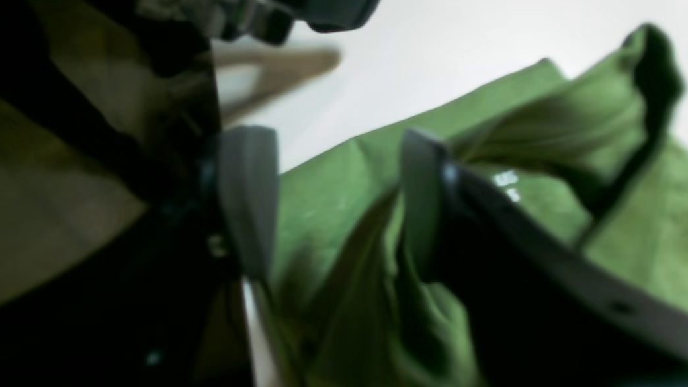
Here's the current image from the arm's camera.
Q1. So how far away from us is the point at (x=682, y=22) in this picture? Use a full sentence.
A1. By my estimate, the point at (x=682, y=22) is 21.0 cm from the camera.

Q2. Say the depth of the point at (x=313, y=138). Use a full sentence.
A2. Measured from the camera, the point at (x=313, y=138) is 20.1 cm away.

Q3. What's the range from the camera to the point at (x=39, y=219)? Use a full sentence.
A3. Looking through the camera, the point at (x=39, y=219) is about 120.0 cm away.

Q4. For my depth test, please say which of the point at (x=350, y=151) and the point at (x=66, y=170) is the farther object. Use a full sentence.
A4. Ranking the point at (x=350, y=151) and the point at (x=66, y=170) by depth, the farther comes out as the point at (x=66, y=170).

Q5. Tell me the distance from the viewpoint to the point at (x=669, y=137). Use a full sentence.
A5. From where the picture was taken, the point at (x=669, y=137) is about 18.7 cm away.

